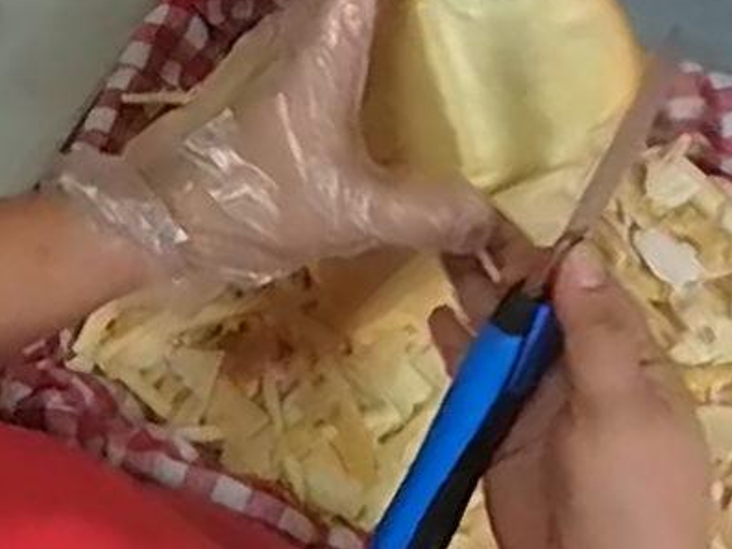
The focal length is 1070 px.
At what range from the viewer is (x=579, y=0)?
410 millimetres

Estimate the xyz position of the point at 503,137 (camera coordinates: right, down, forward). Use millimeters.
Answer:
(49, -50, 392)

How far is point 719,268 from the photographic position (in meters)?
0.588

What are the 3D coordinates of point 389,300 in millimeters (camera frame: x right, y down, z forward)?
(11, 12, 572)

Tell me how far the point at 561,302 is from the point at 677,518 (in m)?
0.072

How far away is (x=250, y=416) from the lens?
54.2 centimetres

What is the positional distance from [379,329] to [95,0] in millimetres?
284

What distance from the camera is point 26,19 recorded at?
65.0 centimetres

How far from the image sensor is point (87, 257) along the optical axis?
371mm

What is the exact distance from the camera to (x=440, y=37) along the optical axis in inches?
15.51

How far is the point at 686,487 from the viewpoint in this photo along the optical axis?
348mm

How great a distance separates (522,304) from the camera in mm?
369

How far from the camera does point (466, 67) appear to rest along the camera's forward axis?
0.395m

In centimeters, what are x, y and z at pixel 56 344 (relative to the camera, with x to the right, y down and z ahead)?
(-15.4, 3.5, 52.6)
